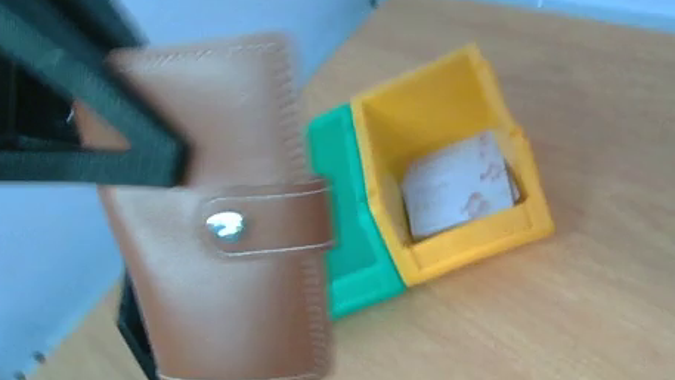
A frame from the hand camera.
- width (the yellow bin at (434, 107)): 122 mm.
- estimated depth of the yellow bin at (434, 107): 516 mm.
